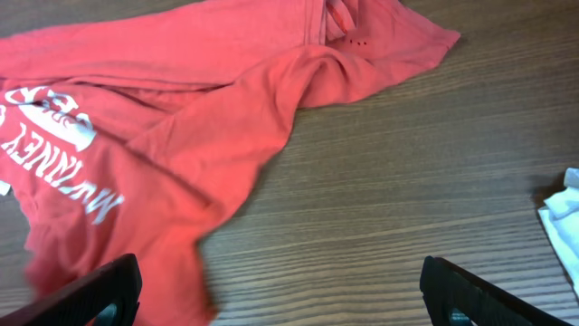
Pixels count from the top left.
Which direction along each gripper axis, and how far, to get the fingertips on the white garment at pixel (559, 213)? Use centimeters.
right by 22.8 cm; down by 6.9 cm; forward by 13.4 cm
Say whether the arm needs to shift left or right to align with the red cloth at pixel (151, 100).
left
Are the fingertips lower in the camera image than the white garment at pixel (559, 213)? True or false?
true
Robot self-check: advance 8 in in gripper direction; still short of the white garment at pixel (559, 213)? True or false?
false
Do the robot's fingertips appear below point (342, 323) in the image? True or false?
false
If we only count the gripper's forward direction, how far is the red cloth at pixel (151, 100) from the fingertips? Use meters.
0.255 m
